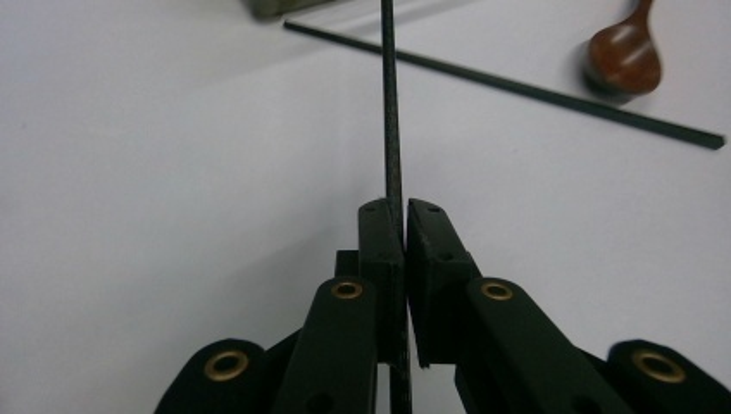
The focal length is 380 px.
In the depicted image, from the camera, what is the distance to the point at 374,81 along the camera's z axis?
19.8 cm

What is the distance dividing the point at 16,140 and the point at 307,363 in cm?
19.4

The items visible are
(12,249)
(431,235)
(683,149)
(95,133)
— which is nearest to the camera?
(431,235)

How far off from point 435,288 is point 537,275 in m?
0.097

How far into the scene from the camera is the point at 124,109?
7.05 inches

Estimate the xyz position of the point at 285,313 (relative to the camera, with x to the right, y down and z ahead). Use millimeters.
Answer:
(-30, 40, 141)

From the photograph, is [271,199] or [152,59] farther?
[152,59]

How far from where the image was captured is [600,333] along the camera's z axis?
0.477ft

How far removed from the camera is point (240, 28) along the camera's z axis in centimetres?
21.0

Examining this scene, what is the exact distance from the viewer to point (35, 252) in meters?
0.145

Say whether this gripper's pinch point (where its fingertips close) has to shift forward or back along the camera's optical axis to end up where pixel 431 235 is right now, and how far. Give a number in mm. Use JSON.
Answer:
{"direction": "back", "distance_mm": 27}

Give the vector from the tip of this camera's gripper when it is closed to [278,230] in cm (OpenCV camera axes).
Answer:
(-4.6, 0.2, 4.3)

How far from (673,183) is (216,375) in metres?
0.218

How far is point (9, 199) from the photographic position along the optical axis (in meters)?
0.154

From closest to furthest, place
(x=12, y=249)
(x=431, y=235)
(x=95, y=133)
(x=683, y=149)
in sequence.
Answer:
(x=431, y=235) → (x=12, y=249) → (x=95, y=133) → (x=683, y=149)

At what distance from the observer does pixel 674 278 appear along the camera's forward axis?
0.521 ft

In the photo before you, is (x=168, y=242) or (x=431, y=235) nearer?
(x=431, y=235)

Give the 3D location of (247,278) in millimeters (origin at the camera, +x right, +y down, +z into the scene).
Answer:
(-46, 28, 146)

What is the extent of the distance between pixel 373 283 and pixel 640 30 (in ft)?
0.776

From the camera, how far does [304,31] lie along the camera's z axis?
21.1 centimetres

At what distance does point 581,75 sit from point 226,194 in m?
0.204

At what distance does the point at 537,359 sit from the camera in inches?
2.14

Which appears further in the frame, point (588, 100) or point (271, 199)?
point (588, 100)

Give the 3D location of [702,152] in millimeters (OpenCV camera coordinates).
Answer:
(175, -28, 193)

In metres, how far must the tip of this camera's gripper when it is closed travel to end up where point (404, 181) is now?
0.061

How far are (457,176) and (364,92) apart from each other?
0.217 ft

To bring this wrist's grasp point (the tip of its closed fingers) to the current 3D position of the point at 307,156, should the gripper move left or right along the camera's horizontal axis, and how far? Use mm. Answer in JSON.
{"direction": "left", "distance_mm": 36}
